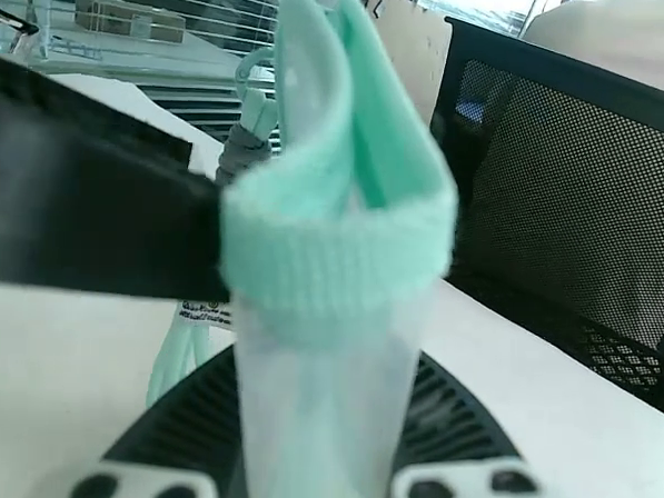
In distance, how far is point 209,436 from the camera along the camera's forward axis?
89 millimetres

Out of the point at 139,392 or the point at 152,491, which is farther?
the point at 139,392

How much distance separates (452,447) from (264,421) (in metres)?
0.03

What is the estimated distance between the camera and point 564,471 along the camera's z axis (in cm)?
29.9

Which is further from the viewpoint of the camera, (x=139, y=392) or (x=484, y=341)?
(x=484, y=341)

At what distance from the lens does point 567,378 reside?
375mm

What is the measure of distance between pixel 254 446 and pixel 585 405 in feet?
1.13

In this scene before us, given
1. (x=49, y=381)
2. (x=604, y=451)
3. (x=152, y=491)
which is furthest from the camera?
(x=604, y=451)

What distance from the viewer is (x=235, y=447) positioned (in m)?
0.09

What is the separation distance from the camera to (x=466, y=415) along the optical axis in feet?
0.30

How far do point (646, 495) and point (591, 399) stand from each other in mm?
72

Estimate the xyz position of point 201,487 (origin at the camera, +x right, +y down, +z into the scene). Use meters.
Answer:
(-0.020, 0.036, 0.077)

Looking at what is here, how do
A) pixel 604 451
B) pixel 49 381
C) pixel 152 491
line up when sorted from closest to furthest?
1. pixel 152 491
2. pixel 49 381
3. pixel 604 451

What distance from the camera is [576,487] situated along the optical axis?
29.2 centimetres

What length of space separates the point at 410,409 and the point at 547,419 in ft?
0.93

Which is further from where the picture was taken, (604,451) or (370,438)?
(604,451)

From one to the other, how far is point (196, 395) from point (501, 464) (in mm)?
56

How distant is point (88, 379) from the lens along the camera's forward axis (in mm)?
240

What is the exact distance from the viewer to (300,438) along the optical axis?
8.4 cm

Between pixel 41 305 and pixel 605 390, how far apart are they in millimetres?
385

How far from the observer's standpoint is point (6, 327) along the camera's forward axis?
247 mm

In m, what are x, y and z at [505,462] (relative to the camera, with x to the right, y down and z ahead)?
(0.028, 0.035, 0.082)

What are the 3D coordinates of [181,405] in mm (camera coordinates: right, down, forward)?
(-28, 29, 95)
